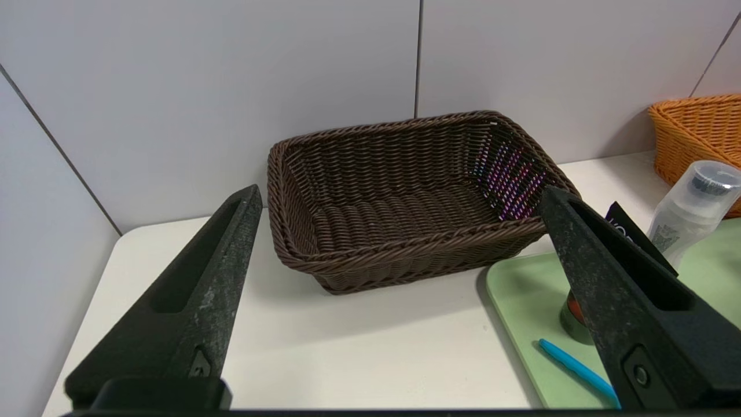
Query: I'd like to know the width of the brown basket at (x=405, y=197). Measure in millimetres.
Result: 187mm
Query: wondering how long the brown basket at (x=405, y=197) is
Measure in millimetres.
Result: 297mm
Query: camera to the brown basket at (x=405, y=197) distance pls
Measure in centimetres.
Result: 49.8cm
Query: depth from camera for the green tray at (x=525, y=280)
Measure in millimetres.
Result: 404mm
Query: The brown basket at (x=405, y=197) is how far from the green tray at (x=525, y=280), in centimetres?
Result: 17.9cm
